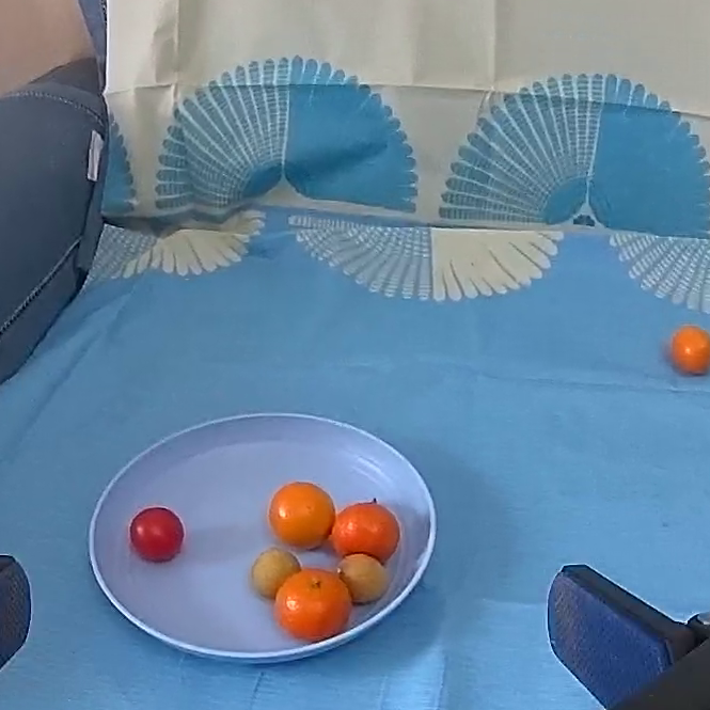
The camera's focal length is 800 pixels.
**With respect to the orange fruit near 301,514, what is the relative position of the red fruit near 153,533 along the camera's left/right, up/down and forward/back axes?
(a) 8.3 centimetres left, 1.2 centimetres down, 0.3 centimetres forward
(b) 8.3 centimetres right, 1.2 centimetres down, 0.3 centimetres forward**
(a) 8.3 centimetres left, 1.2 centimetres down, 0.3 centimetres forward

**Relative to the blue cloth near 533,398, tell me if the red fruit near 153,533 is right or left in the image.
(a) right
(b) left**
(b) left

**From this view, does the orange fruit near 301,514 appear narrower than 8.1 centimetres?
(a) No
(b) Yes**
(b) Yes

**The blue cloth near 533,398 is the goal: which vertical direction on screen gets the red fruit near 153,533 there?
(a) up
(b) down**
(a) up

